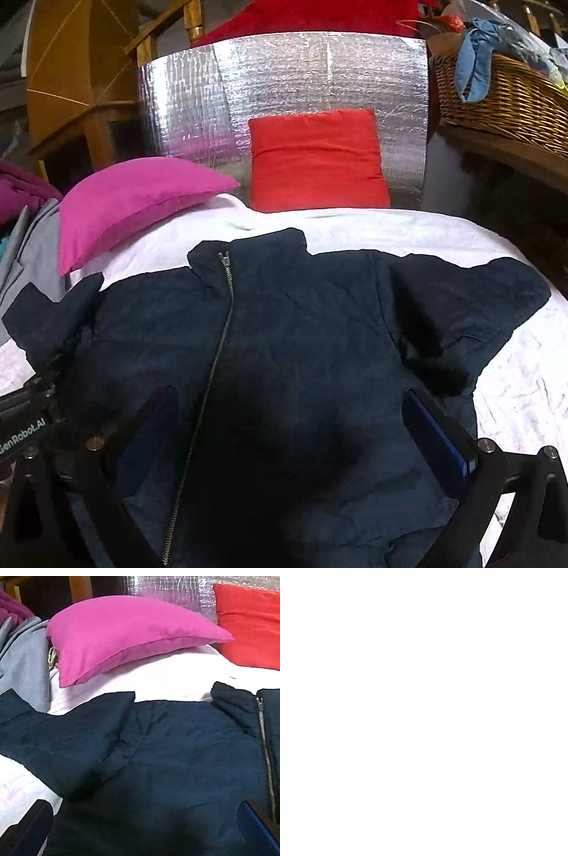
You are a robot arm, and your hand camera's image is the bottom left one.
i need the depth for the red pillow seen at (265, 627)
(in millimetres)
616 mm
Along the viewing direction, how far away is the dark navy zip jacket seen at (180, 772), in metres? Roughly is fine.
0.26 m
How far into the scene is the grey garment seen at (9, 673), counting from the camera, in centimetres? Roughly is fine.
46 cm
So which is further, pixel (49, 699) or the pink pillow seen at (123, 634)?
pixel (49, 699)
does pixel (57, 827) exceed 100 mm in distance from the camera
yep
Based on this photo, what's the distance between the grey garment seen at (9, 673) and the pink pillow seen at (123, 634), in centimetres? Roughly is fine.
30 cm
